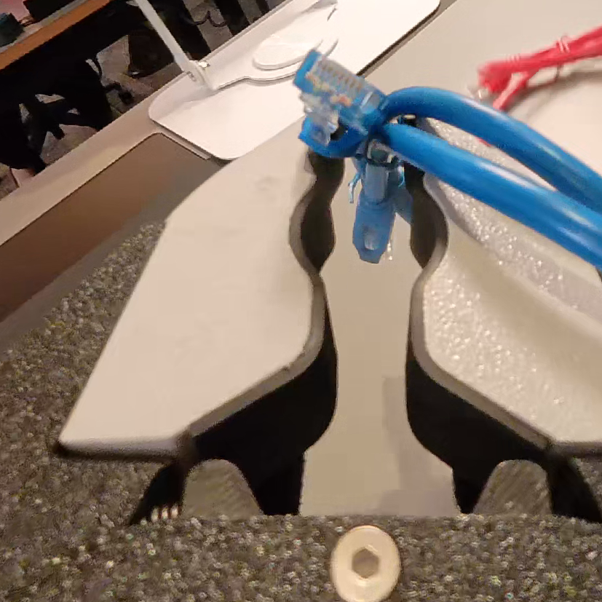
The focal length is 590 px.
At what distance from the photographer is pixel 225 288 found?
8.5 cm

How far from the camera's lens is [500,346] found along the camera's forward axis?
2.92 inches

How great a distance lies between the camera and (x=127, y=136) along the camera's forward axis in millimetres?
477

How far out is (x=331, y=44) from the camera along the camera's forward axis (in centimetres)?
42.6

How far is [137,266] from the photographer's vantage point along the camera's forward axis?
90mm

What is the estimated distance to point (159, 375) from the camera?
0.08 meters

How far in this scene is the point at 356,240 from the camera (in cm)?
14.1
